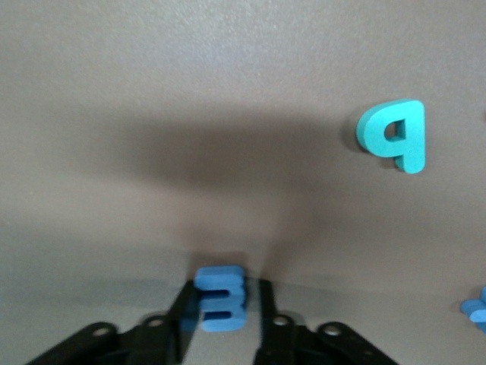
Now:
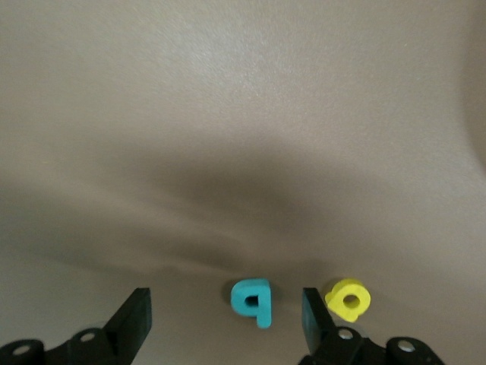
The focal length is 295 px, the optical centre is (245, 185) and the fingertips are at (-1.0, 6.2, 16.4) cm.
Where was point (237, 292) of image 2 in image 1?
[372, 119]
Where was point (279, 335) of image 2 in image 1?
[439, 185]
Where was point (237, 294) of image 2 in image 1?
[372, 123]
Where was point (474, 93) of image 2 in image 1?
out of view
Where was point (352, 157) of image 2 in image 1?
out of view
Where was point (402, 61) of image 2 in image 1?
out of view
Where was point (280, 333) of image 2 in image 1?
[440, 181]
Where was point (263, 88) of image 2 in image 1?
out of view
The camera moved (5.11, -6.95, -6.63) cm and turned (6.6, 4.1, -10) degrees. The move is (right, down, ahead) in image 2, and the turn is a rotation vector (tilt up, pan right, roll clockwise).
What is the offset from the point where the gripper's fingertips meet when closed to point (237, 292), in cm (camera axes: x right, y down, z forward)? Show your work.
Match in image 1: (372, 119)
Lens distortion: small
With the camera's turn undone = (372, 119) rotated by (-6.6, -4.1, 10) degrees = (352, 175)
Shift in y = 175 − 292 = -117 px
Pixels from centre = 175 − 185 = -10 px
Depth = (focal length × move down − pixels from centre × move ahead) ÷ shift = (295 × (-6.95) − (-10) × (-6.63)) ÷ (-117) = (-2050.25 − 66.3) ÷ (-117) = -2116.55 ÷ (-117) = 18.1 cm
Right of the camera = (x − centre x) × depth ÷ focal length = (237 − 245) × 18.1 ÷ 295 = -0.5 cm
Down from the camera = (y − centre y) × depth ÷ focal length = (292 − 185) × 18.1 ÷ 295 = 6.6 cm
From the fingertips = (right, down, depth) − fingertips = (-0.5, 6.6, 18.1) − (-1.0, 6.2, 16.4) = (0.5, 0.4, 1.7) cm
Would closing now pinch that exact spot? no
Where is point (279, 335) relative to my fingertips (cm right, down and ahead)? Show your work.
Match in image 1: (439, 185)
Lens distortion: small
With the camera's turn undone = (439, 185) rotated by (-6.6, -4.1, 10) degrees = (407, 249)
Shift in x = 407 − 279 = 128 px
Pixels from centre = 407 − 245 = 162 px
Depth = (focal length × move right − pixels from centre × move ahead) ÷ shift = (295 × 5.11 − 162 × (-6.63)) ÷ 128 = (1507.45 − (-1074.06)) ÷ 128 = 2581.51 ÷ 128 = 20.2 cm
Right of the camera = (x − centre x) × depth ÷ focal length = (279 − 245) × 20.2 ÷ 295 = 2.3 cm
Down from the camera = (y − centre y) × depth ÷ focal length = (335 − 185) × 20.2 ÷ 295 = 10.3 cm
From the fingertips = (right, down, depth) − fingertips = (2.3, 10.3, 20.2) − (-1.0, 6.2, 16.4) = (3.3, 4.1, 3.8) cm
Would closing now pinch that exact spot? no
